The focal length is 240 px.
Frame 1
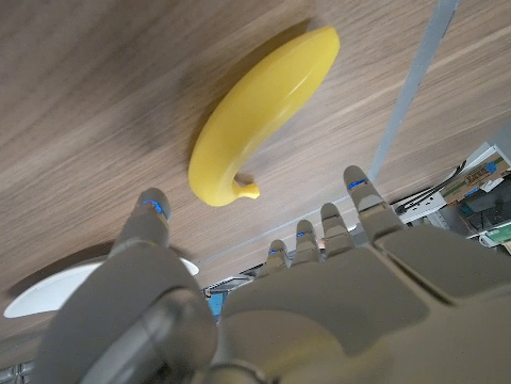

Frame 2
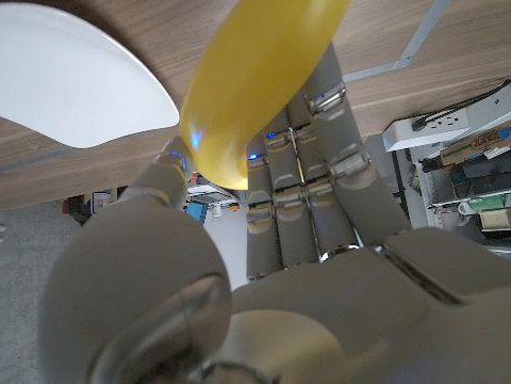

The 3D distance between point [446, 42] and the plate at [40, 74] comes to forty-eight centimetres.
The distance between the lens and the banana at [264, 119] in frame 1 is fifteen centimetres.
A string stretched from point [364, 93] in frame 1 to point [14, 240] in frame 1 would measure thirty-three centimetres.
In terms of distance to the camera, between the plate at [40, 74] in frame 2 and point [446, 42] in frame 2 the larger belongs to point [446, 42] in frame 2.
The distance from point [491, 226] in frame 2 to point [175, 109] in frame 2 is one hundred ninety-four centimetres.
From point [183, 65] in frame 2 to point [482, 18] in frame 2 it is thirty-five centimetres.
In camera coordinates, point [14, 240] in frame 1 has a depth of twenty centimetres.
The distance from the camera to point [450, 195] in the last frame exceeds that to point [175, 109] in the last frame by one hundred sixty-seven centimetres.
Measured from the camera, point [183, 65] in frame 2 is twenty-eight centimetres away.
